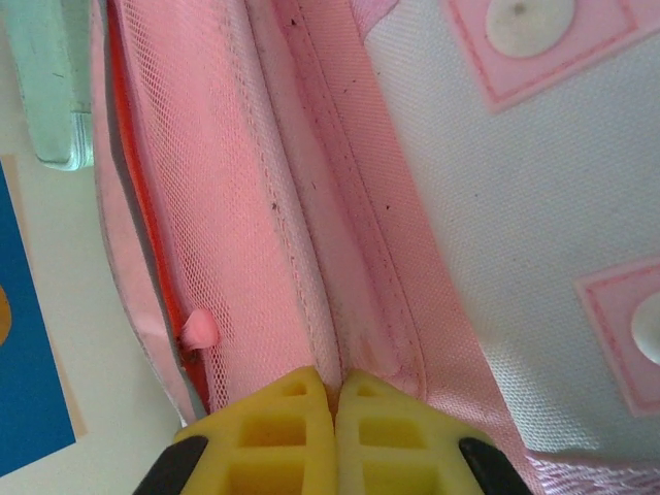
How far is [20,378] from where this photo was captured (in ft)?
1.755

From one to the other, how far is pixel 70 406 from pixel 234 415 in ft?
2.109

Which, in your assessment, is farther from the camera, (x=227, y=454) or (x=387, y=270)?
(x=387, y=270)

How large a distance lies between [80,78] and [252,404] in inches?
16.13

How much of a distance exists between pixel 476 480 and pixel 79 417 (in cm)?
68.2

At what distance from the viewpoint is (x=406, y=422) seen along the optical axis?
7.1 cm

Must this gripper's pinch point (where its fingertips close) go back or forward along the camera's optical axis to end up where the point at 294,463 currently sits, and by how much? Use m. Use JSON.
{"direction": "back", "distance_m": 0.035}

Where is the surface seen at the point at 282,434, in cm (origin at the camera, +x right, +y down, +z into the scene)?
(-0.8, 3.4, 7.3)

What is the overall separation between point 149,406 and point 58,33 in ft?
1.745

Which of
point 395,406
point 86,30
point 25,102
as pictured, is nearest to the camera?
point 395,406

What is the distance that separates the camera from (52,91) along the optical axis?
0.400m

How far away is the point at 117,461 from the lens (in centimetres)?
61.1

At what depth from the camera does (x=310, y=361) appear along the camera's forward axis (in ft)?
0.293

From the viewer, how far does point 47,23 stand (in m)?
0.364

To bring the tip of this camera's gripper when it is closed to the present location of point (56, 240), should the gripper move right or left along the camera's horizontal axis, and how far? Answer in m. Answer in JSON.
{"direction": "left", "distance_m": 0.383}

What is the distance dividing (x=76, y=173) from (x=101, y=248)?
0.370ft

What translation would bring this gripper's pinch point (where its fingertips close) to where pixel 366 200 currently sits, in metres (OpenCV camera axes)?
(0.011, -0.048, 0.031)

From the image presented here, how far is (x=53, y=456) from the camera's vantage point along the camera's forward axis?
21.91 inches

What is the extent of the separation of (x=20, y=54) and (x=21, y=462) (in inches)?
20.42

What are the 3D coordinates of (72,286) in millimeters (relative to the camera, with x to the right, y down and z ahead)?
(-365, 58, 577)

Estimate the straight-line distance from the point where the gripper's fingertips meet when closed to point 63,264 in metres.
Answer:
0.607

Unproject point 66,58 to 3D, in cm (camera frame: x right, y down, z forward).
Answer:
(-23.7, -17.1, 36.4)

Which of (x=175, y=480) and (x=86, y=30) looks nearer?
(x=175, y=480)

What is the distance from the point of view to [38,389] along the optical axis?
54.7cm

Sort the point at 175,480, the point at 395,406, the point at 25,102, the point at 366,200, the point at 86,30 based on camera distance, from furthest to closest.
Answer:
the point at 25,102
the point at 86,30
the point at 366,200
the point at 395,406
the point at 175,480

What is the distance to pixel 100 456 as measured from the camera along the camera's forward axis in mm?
596

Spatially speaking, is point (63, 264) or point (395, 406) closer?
point (395, 406)
